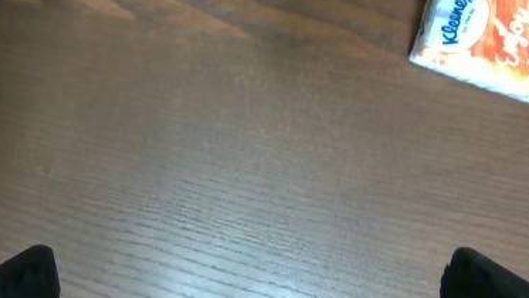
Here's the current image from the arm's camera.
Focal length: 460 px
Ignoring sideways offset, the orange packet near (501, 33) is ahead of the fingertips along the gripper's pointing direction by 152 mm.
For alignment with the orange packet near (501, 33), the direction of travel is right.
